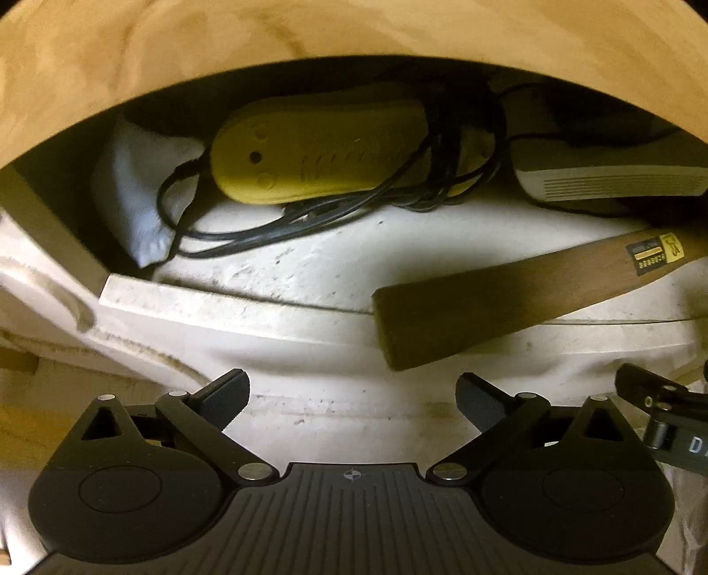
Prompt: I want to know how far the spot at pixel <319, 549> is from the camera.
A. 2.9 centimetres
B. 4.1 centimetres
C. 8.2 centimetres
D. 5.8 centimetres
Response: B.

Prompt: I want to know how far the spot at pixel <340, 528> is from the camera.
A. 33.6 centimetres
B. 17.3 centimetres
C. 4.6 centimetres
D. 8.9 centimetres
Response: C.

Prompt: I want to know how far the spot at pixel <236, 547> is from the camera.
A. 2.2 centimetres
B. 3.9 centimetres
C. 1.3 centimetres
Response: B.

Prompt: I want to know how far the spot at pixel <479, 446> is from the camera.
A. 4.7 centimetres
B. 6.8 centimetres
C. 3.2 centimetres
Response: B.

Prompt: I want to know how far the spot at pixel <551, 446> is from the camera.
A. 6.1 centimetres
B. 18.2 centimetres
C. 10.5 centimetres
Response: A.

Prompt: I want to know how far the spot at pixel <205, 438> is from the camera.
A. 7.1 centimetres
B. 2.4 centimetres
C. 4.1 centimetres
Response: A.

